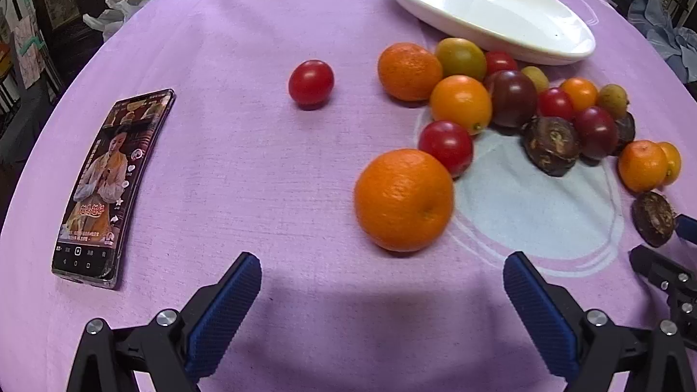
To reach where the dark brown fruit at column 550, row 139 sits, must the purple cloth at column 365, row 363 move closer to the camera or farther from the camera?
A. farther
B. closer
Answer: A
For the purple cloth at column 365, row 363, the stationary target, which direction must the dark brown fruit at column 550, row 139 be moved horizontally in the image?
A. right
B. left
Answer: B
So in this shot, is the red tomato at column 312, row 82 right or left of the dark brown fruit at column 550, row 139?
A. right
B. left
Answer: B
So to get the purple cloth at column 365, row 363 to the white plate at column 499, row 10, are we moving it closer to the camera or farther from the camera?
A. farther
B. closer
Answer: A
is the red tomato at column 312, row 82 farther from the camera than the white plate at column 499, row 10 or closer? choose one please
A. closer
B. farther
Answer: A
